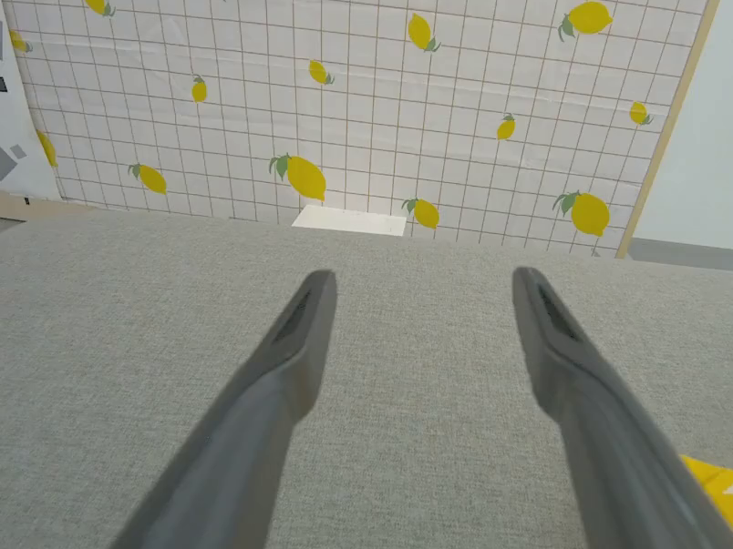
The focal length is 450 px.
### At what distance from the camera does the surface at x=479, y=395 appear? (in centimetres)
Close to 24.9 cm.

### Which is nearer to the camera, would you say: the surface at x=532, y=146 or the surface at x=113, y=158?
The surface at x=532, y=146 is closer.

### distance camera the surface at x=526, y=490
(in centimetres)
Maybe 20.3 cm.

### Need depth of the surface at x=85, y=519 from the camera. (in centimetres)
Its depth is about 19.4 cm.

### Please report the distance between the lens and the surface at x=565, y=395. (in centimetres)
It's about 7.5 cm away.

